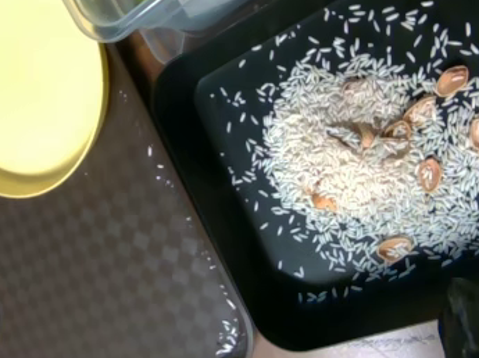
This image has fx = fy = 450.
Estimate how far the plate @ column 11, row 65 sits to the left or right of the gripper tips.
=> Left: 6.4 in
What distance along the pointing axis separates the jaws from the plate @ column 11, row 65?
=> 11.0 in
